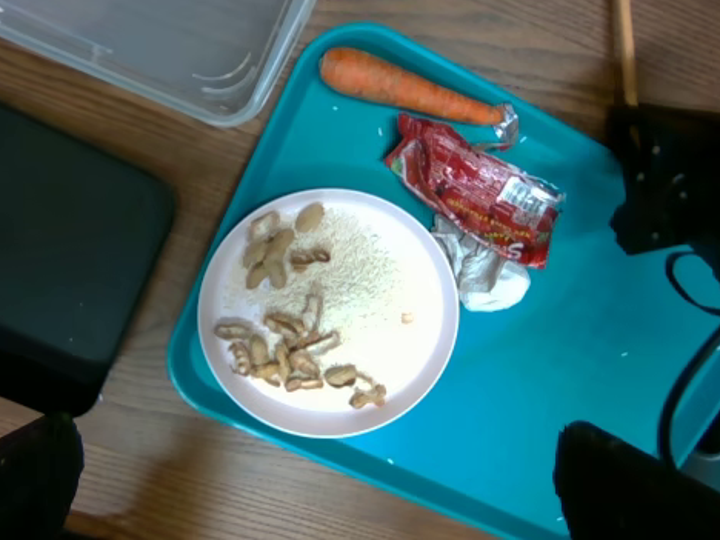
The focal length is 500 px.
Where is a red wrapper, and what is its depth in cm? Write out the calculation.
Position in the image: (497, 202)
Edges: (399, 146), (550, 234)
Apparent span = sqrt((550 - 399)^2 + (234 - 146)^2) = 175 px
Real span: about 11.9 cm
Depth = focal length * real span / apparent span = 500 * 11.9 / 175 = 34.0 cm
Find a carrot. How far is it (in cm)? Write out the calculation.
Position in the image: (360, 76)
Edges: (322, 62), (500, 122)
Apparent span = sqrt((500 - 322)^2 + (122 - 62)^2) = 188 px
Real span: about 12.8 cm
Depth = focal length * real span / apparent span = 500 * 12.8 / 188 = 34.0 cm
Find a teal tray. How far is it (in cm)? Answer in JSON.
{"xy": [570, 357], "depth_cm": 39.4}
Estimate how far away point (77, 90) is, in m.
0.34
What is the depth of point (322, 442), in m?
0.40
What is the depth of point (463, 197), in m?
0.35
